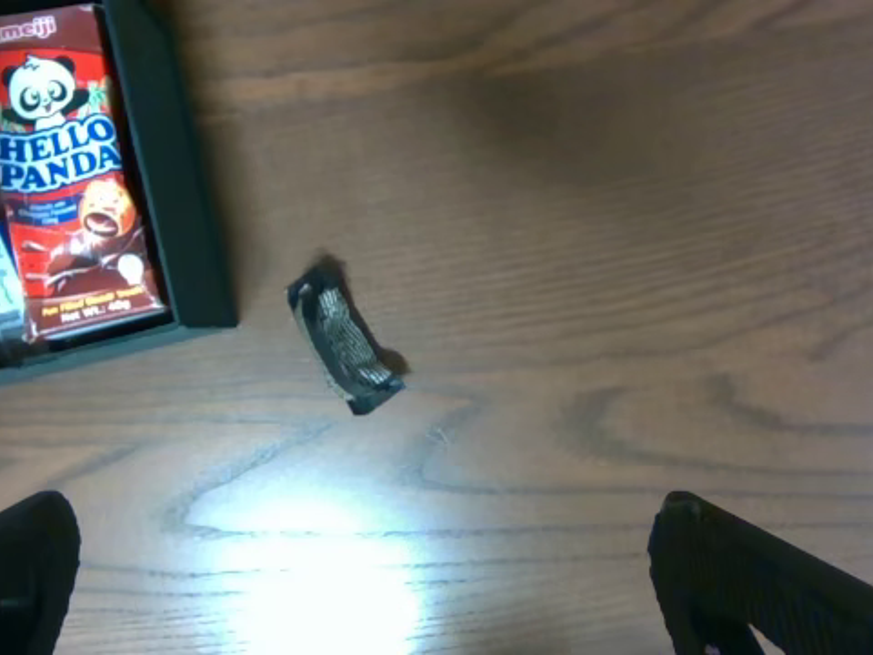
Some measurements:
- how far to strafe and how far to raise or lower to aim at the red snack box at (37,64)
- 14.2 cm to the left, 6.8 cm up
- What depth would a depth sensor at the camera report for the red snack box at (37,64)?
- around 25.3 cm
